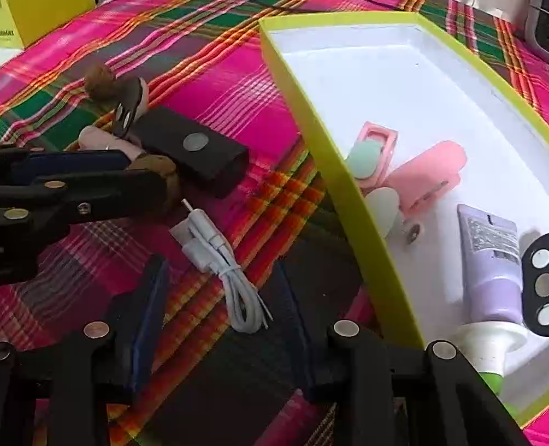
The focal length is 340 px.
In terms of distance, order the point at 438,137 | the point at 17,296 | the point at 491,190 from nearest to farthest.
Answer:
the point at 17,296 → the point at 491,190 → the point at 438,137

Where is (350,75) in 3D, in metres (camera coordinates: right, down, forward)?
(0.060, -0.107, 0.230)

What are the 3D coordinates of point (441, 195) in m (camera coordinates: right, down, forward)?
(0.081, -0.011, 0.148)

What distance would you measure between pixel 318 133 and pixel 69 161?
4.69 inches

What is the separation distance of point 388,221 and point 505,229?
0.245 ft

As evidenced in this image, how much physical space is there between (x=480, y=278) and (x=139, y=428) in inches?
5.67

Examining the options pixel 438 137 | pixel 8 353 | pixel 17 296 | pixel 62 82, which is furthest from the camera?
pixel 62 82

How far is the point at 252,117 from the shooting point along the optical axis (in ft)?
0.67

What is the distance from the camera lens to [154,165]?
148mm

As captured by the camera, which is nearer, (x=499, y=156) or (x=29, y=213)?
(x=29, y=213)

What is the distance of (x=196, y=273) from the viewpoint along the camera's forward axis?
0.14 meters

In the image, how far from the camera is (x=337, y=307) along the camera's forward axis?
0.14 meters

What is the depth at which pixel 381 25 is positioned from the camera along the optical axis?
0.799 feet

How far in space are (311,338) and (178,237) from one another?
0.09 meters

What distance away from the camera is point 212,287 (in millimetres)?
140

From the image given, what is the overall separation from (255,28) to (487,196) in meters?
0.25

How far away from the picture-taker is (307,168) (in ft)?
0.58

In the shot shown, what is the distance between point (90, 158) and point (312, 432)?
0.502 ft

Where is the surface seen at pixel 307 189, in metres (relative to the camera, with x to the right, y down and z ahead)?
(0.017, -0.017, 0.170)

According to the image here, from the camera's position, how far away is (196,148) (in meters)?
0.16

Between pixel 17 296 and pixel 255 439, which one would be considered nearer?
pixel 255 439

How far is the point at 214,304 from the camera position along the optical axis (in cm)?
13.5

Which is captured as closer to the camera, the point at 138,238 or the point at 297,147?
the point at 138,238
